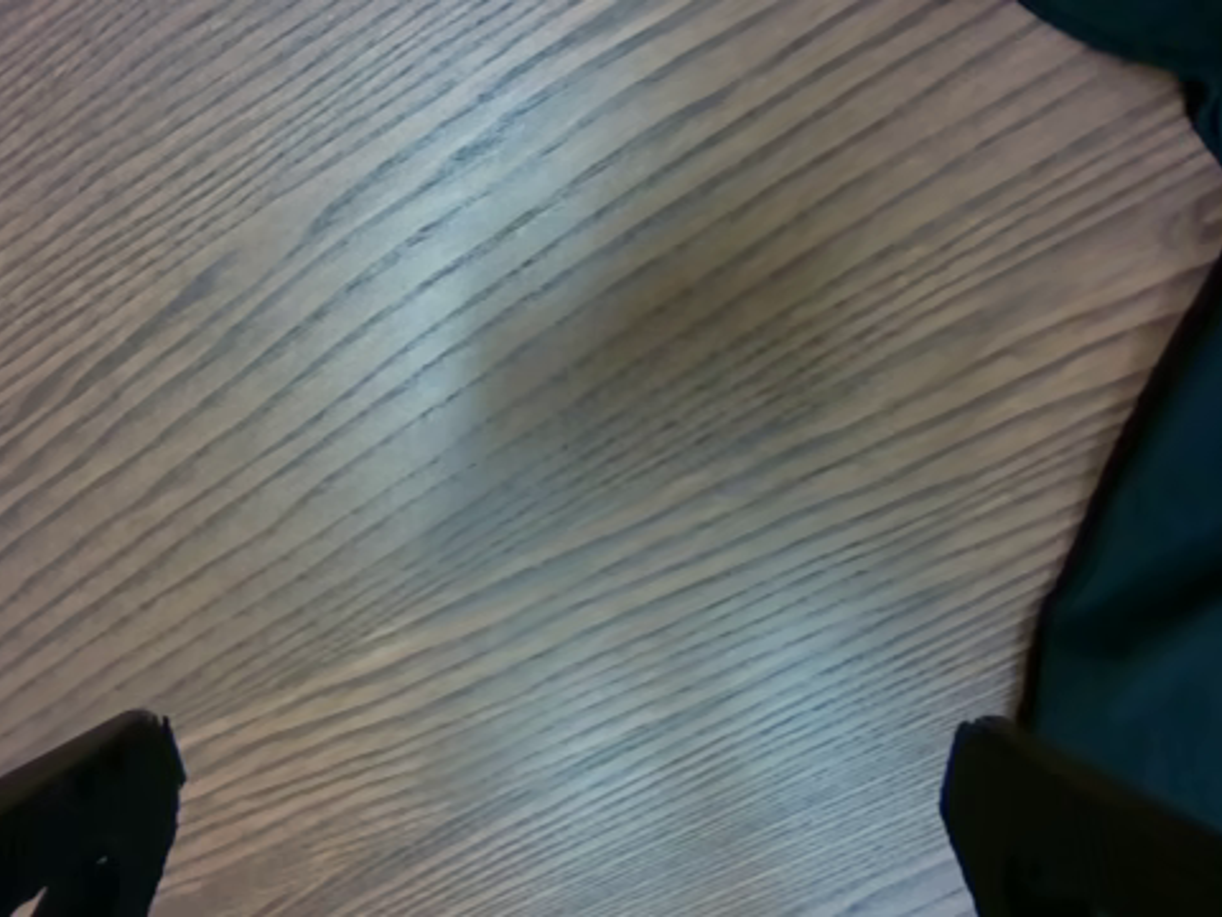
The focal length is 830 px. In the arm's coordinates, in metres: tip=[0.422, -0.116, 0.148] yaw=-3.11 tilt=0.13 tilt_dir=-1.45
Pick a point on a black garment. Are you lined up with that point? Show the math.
Black garment: pixel (1205, 689)
Spot straight below the gripper: (569, 420)
Gap right in the picture ≈ 0.200 m
Gap up in the picture ≈ -0.082 m
Picture right, in the arm's axes = (cos(yaw), sin(yaw)) = (cos(-3.11), sin(-3.11)) = (-1.000, -0.032)
Picture up, in the arm's axes = (-sin(yaw), cos(yaw)) = (0.032, -1.000)
Move = gap right * picture right + gap up * picture up = 0.200 * (-1.000, -0.032) + (-0.082) * (0.032, -1.000) = (-0.203, 0.076) m
Goal = tip + move = (0.422, -0.116) + (-0.203, 0.076) = (0.219, -0.040) m
Length of the move = sqrt((-0.203)^2 + 0.076^2) = 0.217 m
Lined up (within 0.02 m)? 0.217 >= 0.02, so no
